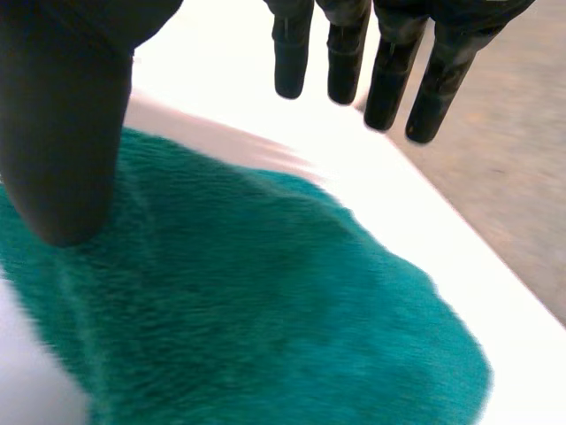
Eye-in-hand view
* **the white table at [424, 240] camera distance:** 0.450 m
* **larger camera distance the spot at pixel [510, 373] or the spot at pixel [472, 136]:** the spot at pixel [472, 136]
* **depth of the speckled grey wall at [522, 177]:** 0.580 m
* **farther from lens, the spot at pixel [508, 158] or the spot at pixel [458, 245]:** the spot at pixel [508, 158]
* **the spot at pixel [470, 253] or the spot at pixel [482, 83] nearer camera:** the spot at pixel [470, 253]
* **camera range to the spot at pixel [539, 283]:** 0.541 m
